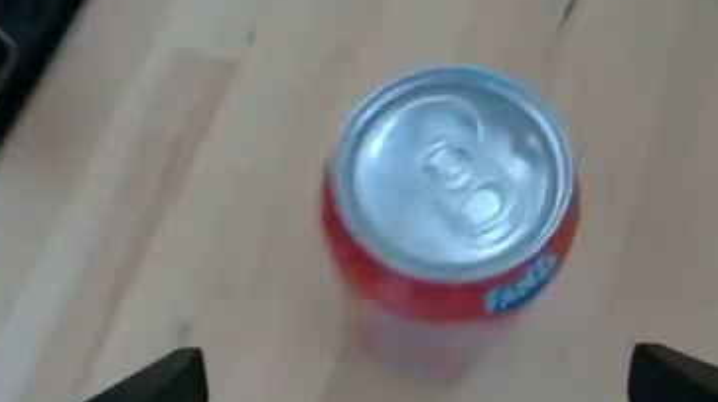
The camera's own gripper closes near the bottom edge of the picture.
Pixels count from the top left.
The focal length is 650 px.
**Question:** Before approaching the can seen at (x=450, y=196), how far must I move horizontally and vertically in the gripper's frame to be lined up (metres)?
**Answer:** 0.012 m right; 0.021 m up.

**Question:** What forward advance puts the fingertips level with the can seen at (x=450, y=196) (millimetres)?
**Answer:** About 48 mm.

